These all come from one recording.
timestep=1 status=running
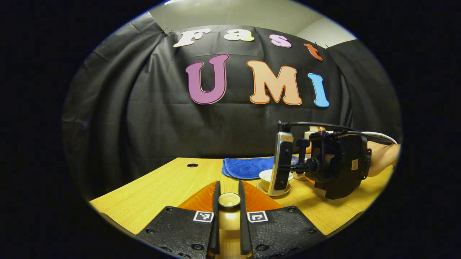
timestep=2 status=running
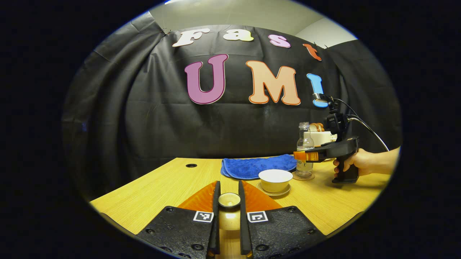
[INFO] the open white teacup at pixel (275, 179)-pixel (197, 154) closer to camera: The open white teacup at pixel (275, 179)
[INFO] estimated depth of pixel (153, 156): 52 cm
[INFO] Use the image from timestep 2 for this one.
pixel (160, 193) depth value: 20 cm
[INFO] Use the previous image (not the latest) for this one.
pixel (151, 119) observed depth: 52 cm
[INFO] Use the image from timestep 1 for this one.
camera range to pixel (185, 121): 59 cm
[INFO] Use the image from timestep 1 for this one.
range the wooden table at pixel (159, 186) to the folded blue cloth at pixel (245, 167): 28 cm
